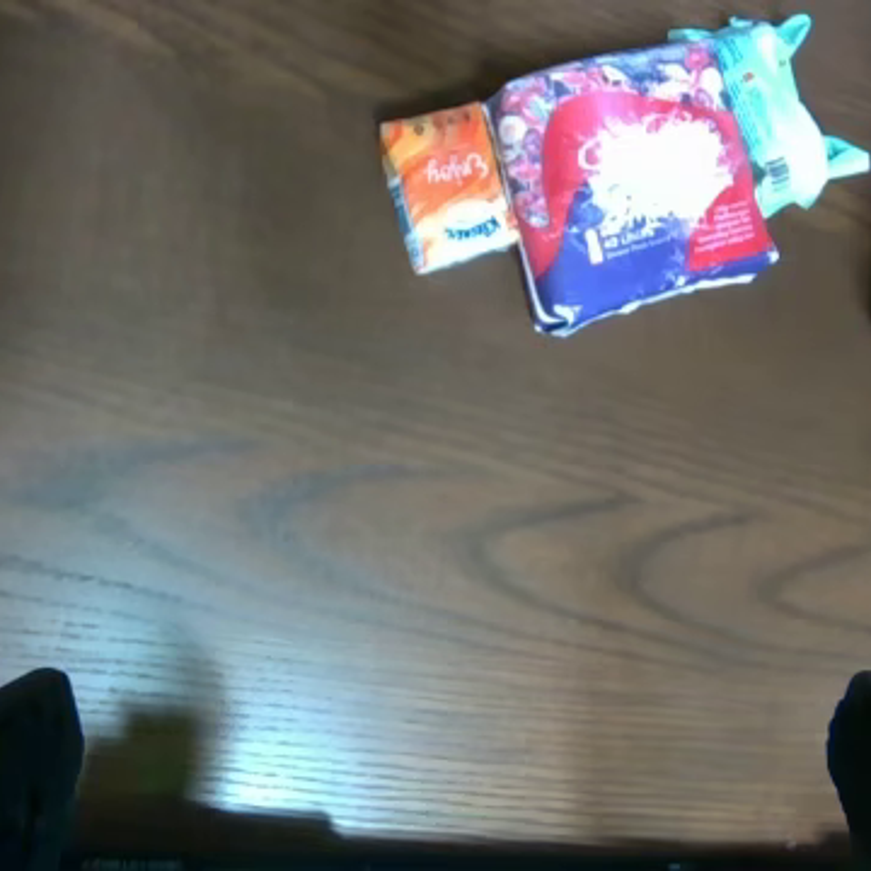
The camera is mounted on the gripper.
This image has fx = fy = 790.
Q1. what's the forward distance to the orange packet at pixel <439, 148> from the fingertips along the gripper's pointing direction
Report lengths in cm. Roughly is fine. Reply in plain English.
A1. Moving straight along its axis, the tool tip reaches the level of the orange packet at pixel <439, 148> after 34cm.

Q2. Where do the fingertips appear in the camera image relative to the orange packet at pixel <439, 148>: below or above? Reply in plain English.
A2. The fingertips appear below the orange packet at pixel <439, 148> in the camera image.

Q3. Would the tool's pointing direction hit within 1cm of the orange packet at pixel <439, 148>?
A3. no

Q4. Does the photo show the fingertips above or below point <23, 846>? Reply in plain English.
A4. The fingertips appear above point <23, 846> in the photo.

